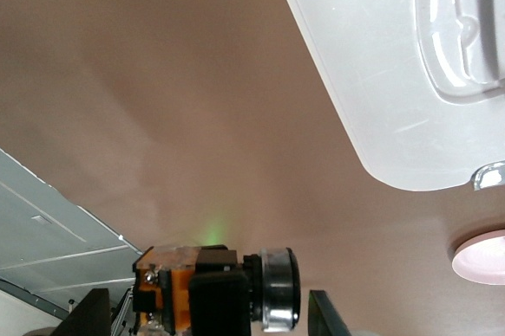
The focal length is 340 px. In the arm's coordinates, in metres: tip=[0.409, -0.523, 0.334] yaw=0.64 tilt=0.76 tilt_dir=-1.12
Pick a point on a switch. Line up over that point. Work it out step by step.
Switch: at (171, 290)
Spot straight below the gripper: (212, 288)
Error right in the picture ~ -0.024 m
Error up in the picture ~ -0.012 m
Picture right, in the arm's axes = (cos(yaw), sin(yaw)) = (cos(0.64), sin(0.64)) = (0.802, 0.597)
Picture up, in the arm's axes = (-sin(yaw), cos(yaw)) = (-0.597, 0.802)
Move = error right * picture right + error up * picture up = -0.024 * (0.802, 0.597) + (-0.012) * (-0.597, 0.802) = (-0.012, -0.024) m
New position = tip + move = (0.409, -0.523) + (-0.012, -0.024) = (0.397, -0.547) m
Distance to move = sqrt((-0.012)**2 + (-0.024)**2) = 0.027 m
Already lined up (within 0.02 m)? 0.027 >= 0.02, so no
